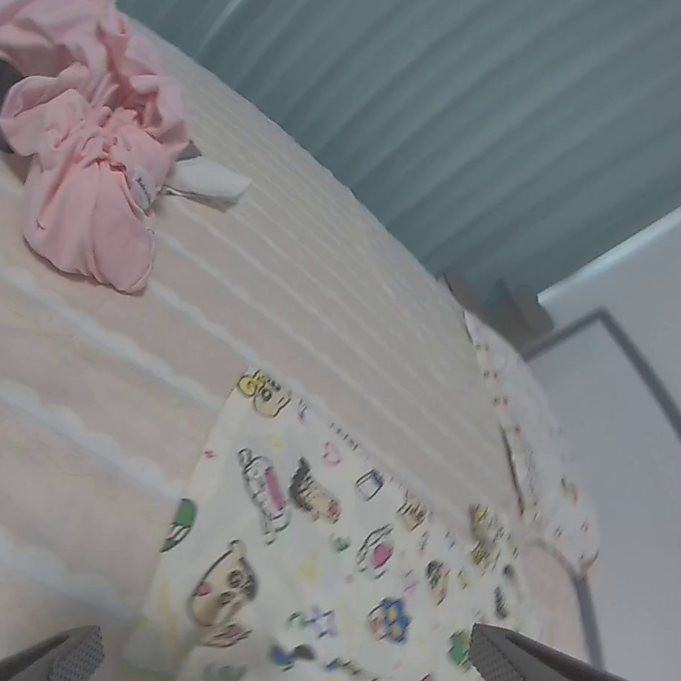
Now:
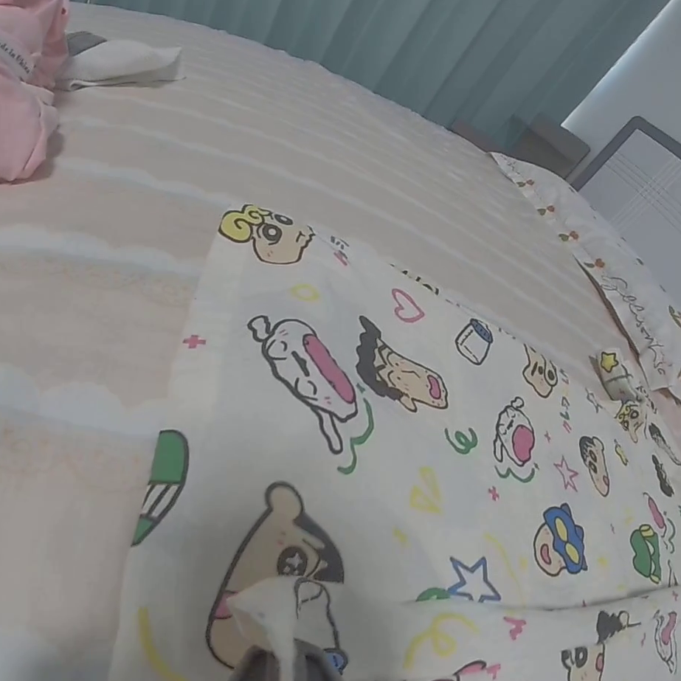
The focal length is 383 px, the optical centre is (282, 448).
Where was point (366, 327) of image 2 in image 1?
[302, 465]
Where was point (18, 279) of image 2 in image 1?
[120, 379]
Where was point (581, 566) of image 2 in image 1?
[400, 639]
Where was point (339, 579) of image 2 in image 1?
[253, 595]
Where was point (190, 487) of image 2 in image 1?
[194, 531]
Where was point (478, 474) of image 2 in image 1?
[343, 565]
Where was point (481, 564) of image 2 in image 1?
[330, 614]
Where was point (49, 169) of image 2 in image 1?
[143, 289]
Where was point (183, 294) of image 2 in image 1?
[208, 419]
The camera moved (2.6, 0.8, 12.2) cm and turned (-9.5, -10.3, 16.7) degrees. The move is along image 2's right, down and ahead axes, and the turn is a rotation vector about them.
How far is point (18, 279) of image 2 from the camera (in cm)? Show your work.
Same point in image 1: (120, 379)
Lens distortion: too large to triangulate
Depth by eye ≈ 12.4 cm
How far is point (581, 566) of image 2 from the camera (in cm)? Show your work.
Same point in image 1: (400, 639)
Lens distortion: too large to triangulate
Depth by eye ≈ 17.7 cm
